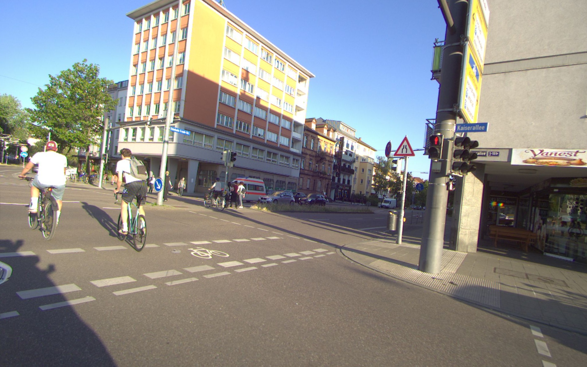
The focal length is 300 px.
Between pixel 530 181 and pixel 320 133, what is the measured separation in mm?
49318

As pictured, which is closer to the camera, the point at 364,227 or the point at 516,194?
the point at 364,227

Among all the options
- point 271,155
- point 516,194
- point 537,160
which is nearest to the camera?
point 537,160

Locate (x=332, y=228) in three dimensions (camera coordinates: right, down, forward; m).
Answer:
(1.87, 1.76, 14.87)

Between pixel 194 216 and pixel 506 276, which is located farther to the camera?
pixel 194 216

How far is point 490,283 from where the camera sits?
6.84 meters

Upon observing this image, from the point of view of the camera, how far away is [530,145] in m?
9.49

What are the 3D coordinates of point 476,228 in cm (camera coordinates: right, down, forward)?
(643, 125, 1071)

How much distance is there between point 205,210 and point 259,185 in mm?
15751

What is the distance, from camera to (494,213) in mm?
22480

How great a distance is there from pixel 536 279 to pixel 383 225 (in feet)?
41.5

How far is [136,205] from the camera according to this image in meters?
6.05

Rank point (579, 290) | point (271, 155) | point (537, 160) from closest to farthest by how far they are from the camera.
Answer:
1. point (579, 290)
2. point (537, 160)
3. point (271, 155)

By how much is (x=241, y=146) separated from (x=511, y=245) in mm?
34763

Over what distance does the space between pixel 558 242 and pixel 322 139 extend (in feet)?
167

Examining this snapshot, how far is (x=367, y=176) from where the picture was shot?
79249 mm

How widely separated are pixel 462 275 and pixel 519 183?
1174cm

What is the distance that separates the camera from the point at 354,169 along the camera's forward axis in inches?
3028

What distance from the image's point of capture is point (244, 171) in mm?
44141

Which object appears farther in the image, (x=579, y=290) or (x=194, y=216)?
(x=194, y=216)

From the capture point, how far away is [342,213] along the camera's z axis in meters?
28.3

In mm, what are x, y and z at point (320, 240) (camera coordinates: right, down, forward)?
(882, 1631, 10495)

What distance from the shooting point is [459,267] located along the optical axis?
8120mm
